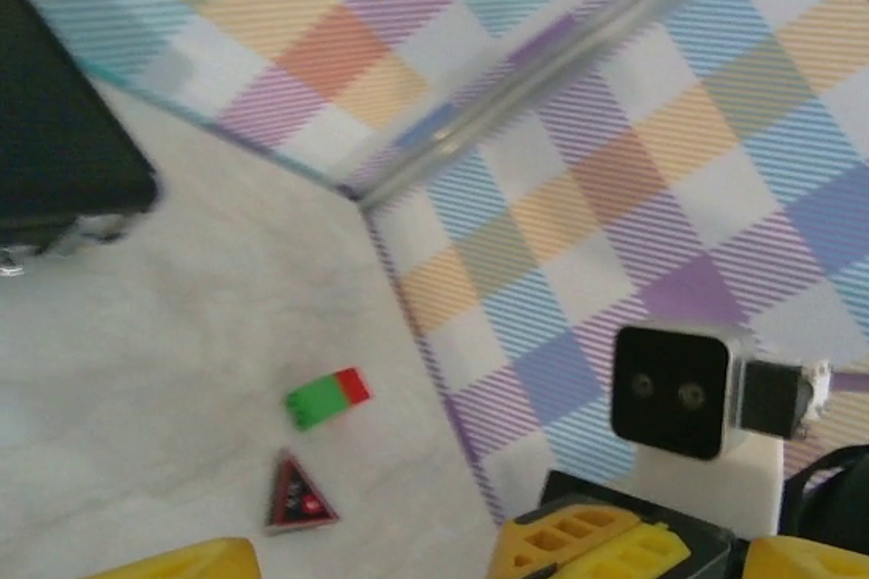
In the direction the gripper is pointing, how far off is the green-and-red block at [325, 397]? 35.4 centimetres
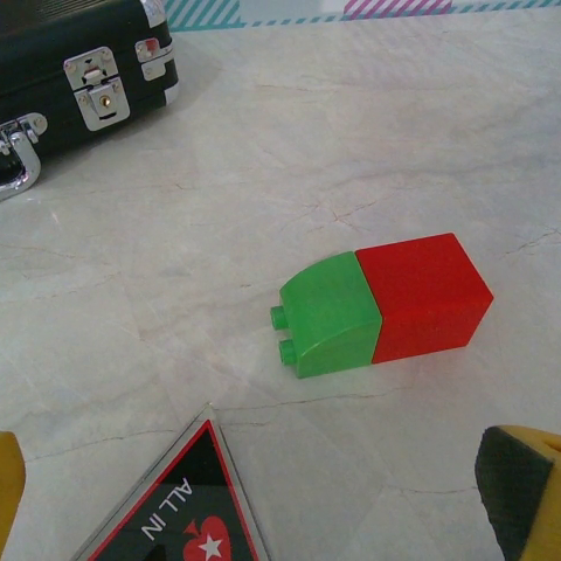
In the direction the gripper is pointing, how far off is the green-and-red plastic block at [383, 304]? 6.8 centimetres
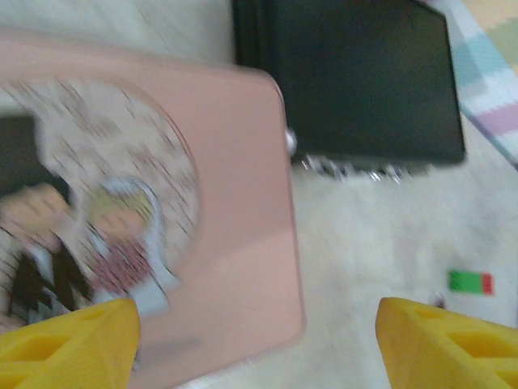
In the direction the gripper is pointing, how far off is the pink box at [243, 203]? 10.3 centimetres
